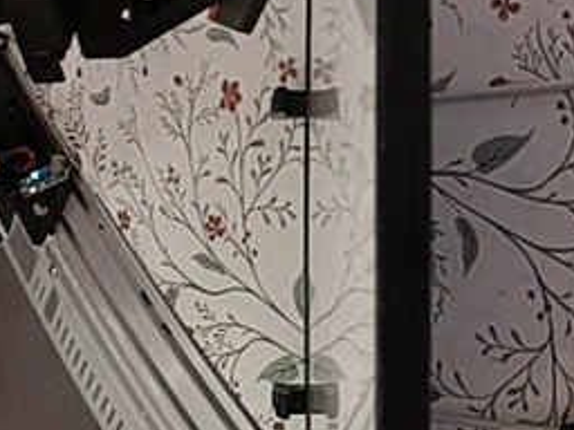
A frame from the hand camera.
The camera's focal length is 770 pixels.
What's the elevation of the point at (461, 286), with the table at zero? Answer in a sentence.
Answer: Its height is 0.0 cm.
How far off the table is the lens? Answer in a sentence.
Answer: It's 30.2 cm up.
